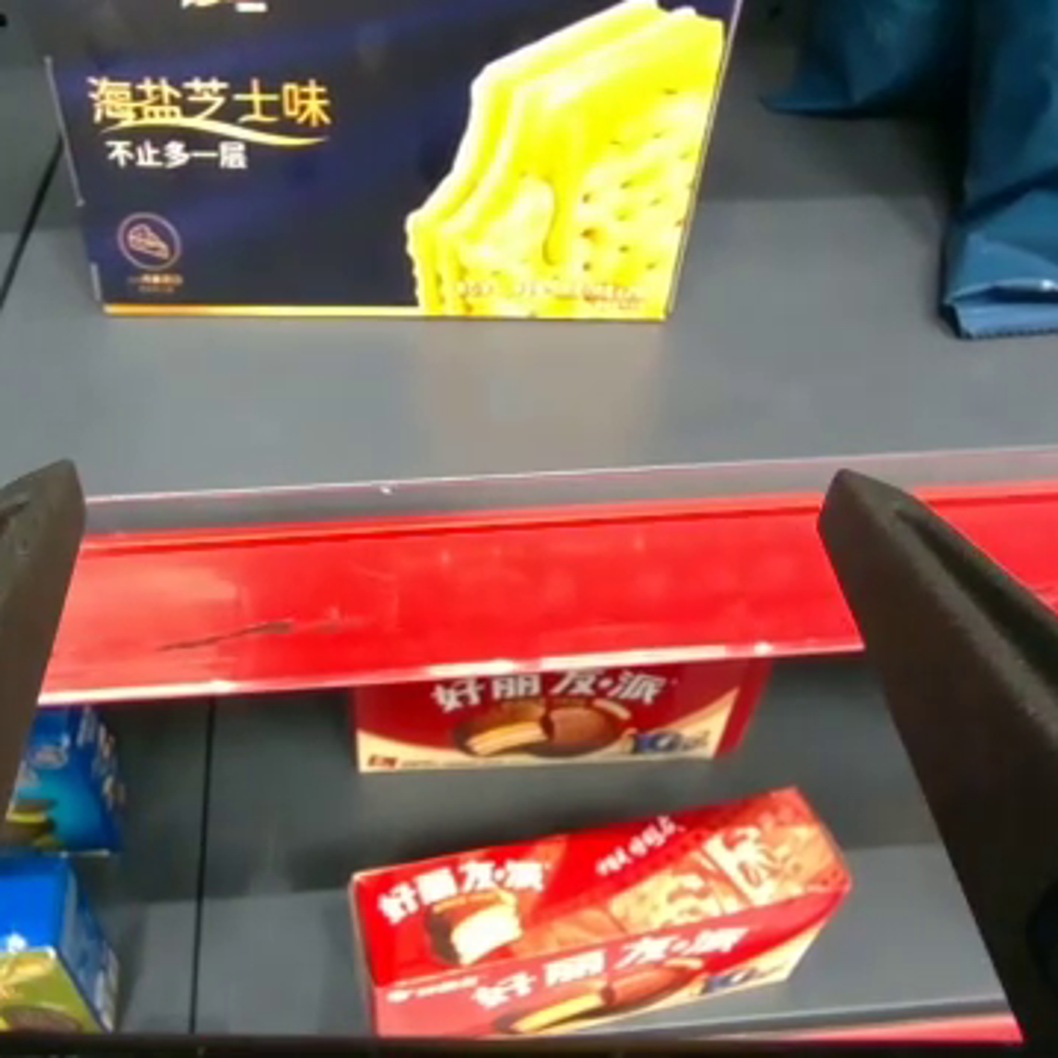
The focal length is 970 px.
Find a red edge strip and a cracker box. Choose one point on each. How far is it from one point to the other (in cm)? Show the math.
Red edge strip: at (425, 599), depth ≈ 22.3 cm
Cracker box: at (393, 145), depth ≈ 23.1 cm
Gap in the image plane ≈ 10.9 cm
Depth gap = 23.1 - 22.3 = 0.8 cm
Total distance = √(gap in the image plane² + depth gap²) = √(10.9² + 0.8²) = 10.9 cm
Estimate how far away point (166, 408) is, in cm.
24.0
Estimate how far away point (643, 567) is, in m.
0.22
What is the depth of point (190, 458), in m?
0.23
